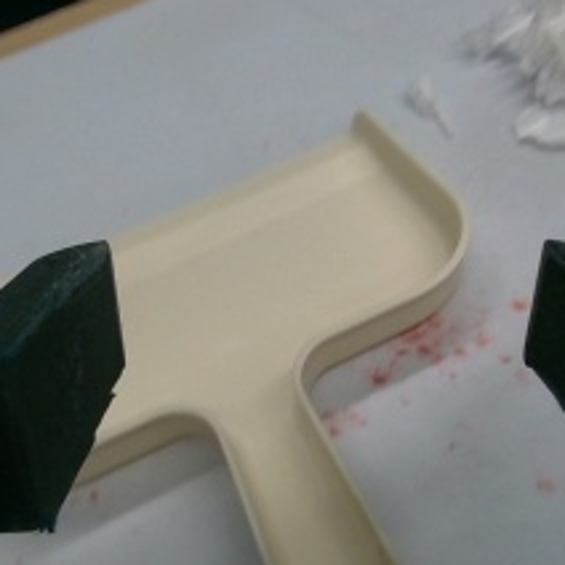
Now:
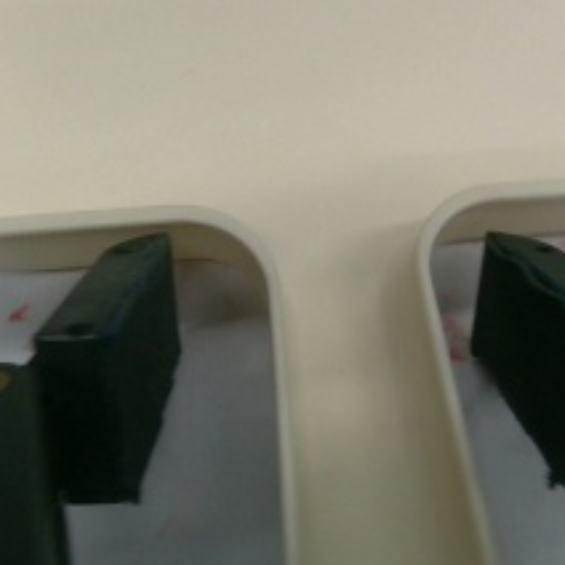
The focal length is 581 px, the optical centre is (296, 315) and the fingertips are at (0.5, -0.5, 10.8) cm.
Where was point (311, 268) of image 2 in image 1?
[240, 417]
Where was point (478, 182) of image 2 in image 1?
[323, 325]
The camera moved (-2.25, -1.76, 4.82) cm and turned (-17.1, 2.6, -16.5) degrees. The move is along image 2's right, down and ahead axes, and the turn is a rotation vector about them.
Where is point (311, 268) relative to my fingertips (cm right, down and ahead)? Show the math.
Same point in image 1: (240, 417)
Lens distortion: small
Corrected for the turn = (240, 417) rotated by (17.1, -2.6, 16.5) degrees = (212, 221)
Parallax in x = 212 - 311 = -99 px
Pixels from centre = 212 - 296 = -84 px
Depth = (focal length * move right - pixels from centre * move ahead) / parallax = (581 * (-2.25) - (-84) * 4.82) / (-99) = (-1307.25 - (-404.88)) / (-99) = -902.37 / (-99) = 9.1 cm
Right of the camera = (x - centre x) * depth / focal length = (311 - 296) * 9.1 / 581 = 0.2 cm
Down from the camera = (y - centre y) * depth / focal length = (268 - 315) * 9.1 / 581 = -0.7 cm
Offset = (right, down, depth) - fingertips = (0.2, -0.7, 9.1) - (0.5, -0.5, 10.8) = (-0.3, -0.2, -1.7) cm
Between the fingers? yes
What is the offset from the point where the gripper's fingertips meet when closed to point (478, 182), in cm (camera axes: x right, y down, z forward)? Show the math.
Same point in image 1: (323, 325)
Lens distortion: small
Corrected for the turn = (323, 325) rotated by (17.1, -2.6, 16.5) degrees = (319, 154)
Parallax in x = 319 - 478 = -159 px
Pixels from centre = 319 - 296 = 23 px
Depth = (focal length * move right - pixels from centre * move ahead) / parallax = (581 * (-2.25) - 23 * 4.82) / (-159) = (-1307.25 - 110.86) / (-159) = -1418.11 / (-159) = 8.9 cm
Right of the camera = (x - centre x) * depth / focal length = (478 - 296) * 8.9 / 581 = 2.8 cm
Down from the camera = (y - centre y) * depth / focal length = (182 - 315) * 8.9 / 581 = -2.0 cm
Offset = (right, down, depth) - fingertips = (2.8, -2.0, 8.9) - (0.5, -0.5, 10.8) = (2.3, -1.5, -1.9) cm
Between the fingers? no
